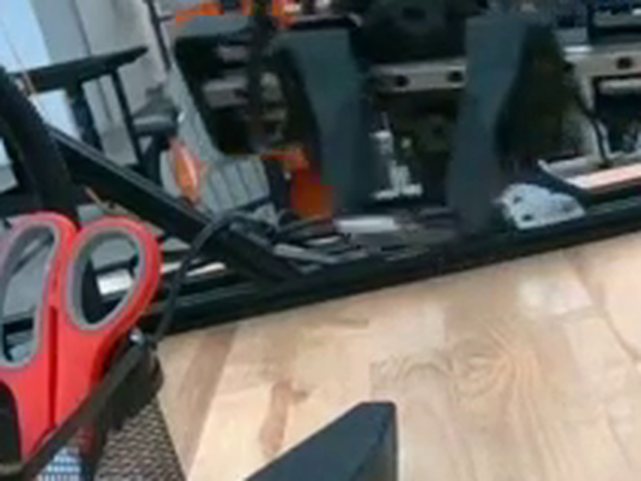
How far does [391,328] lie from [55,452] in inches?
12.22

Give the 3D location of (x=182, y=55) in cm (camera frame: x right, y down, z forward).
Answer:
(-4.7, -6.6, 36.9)

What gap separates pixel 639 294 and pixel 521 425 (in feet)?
0.52

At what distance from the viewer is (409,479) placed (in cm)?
44.2

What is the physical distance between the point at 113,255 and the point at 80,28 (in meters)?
4.83

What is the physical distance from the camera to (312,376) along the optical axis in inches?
23.05

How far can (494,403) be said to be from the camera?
49.1 cm

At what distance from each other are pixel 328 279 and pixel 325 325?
5.0cm

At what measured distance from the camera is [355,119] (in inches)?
13.14

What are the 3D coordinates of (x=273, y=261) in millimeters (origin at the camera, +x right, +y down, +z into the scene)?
(-29, 15, 703)

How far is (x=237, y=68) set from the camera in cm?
37.4

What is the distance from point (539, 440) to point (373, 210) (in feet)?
0.59

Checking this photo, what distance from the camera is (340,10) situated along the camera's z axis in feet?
1.19

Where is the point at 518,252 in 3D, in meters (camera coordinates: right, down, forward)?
(0.144, 0.009, 0.694)

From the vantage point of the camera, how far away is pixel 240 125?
0.39m

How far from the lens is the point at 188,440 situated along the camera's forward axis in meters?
0.54

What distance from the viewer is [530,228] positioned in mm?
690

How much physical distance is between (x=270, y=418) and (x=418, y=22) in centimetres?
26.9
